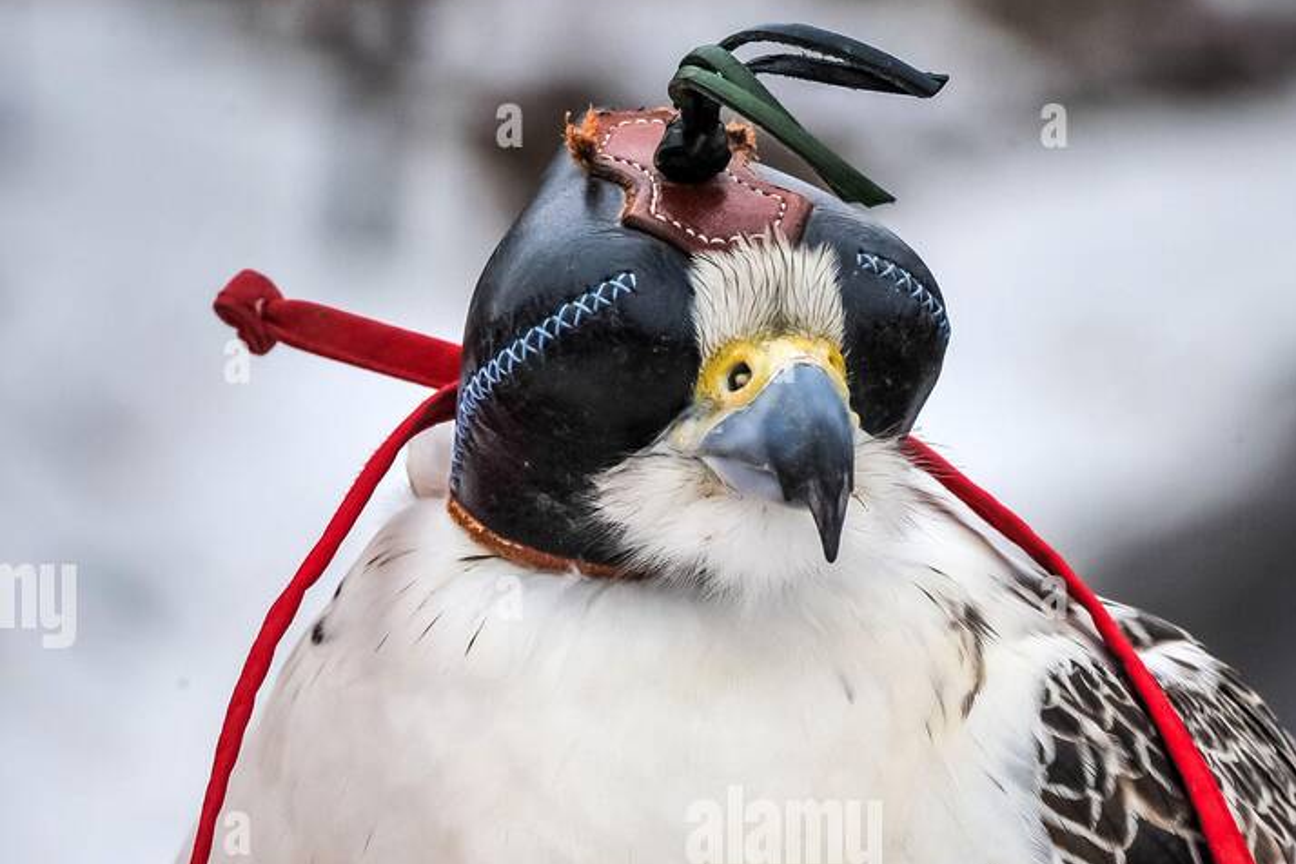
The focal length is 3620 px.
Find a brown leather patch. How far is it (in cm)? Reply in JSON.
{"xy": [683, 202], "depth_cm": 47.1}
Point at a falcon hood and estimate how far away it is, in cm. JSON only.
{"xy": [677, 378], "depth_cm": 46.9}
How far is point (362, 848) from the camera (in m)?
0.515
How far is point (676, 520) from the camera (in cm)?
48.3
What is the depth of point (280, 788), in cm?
53.0
